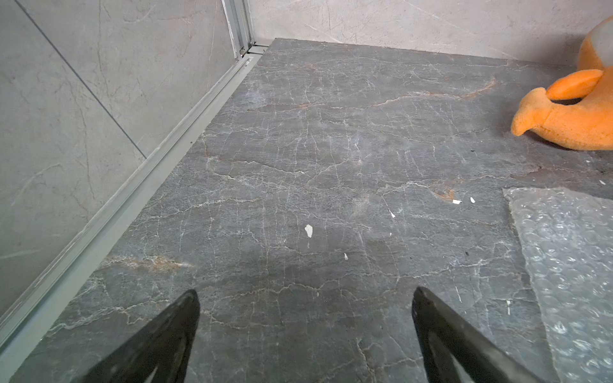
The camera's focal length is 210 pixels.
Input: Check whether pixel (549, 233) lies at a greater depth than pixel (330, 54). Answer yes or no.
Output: no
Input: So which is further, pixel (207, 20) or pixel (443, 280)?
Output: pixel (207, 20)
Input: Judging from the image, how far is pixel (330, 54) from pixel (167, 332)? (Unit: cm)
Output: 38.0
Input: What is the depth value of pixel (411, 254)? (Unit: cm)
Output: 16.1
